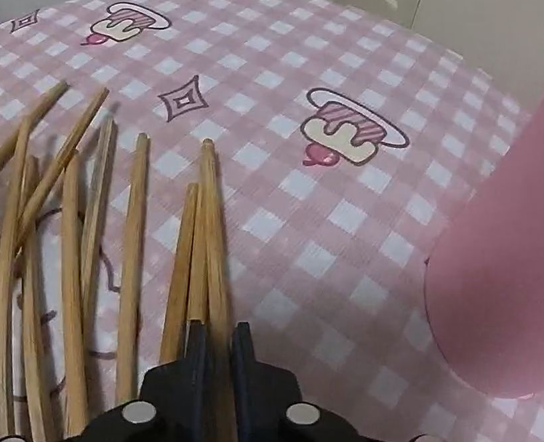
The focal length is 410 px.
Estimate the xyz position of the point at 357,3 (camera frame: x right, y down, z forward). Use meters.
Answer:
(0.338, -0.804, 1.366)

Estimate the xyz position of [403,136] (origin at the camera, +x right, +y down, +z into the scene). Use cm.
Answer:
(6.5, -4.1, 19.2)

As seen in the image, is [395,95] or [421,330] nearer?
[421,330]

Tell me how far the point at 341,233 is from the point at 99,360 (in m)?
0.10

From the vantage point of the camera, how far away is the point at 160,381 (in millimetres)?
89

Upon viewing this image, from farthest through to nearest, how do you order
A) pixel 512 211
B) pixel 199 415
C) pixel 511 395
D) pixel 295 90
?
pixel 295 90
pixel 511 395
pixel 512 211
pixel 199 415

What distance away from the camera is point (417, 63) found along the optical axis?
22.8 cm

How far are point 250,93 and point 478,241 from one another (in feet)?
0.42

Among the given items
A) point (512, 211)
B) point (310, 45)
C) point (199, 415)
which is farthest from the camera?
point (310, 45)

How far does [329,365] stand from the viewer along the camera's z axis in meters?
0.13

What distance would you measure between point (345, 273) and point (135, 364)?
0.08m

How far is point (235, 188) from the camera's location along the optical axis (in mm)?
166

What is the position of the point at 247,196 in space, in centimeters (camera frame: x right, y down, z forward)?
(-1.0, -1.0, 16.4)

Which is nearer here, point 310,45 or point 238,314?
point 238,314

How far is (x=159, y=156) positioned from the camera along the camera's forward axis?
0.17m

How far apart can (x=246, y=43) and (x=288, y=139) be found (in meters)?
0.08

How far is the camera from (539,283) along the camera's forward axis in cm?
9.0

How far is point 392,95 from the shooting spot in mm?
208

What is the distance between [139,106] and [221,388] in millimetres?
135

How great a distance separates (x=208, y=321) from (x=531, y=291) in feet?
0.33

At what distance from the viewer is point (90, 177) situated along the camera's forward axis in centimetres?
16.1

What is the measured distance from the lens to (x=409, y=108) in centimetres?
20.4

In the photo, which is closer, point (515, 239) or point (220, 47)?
point (515, 239)
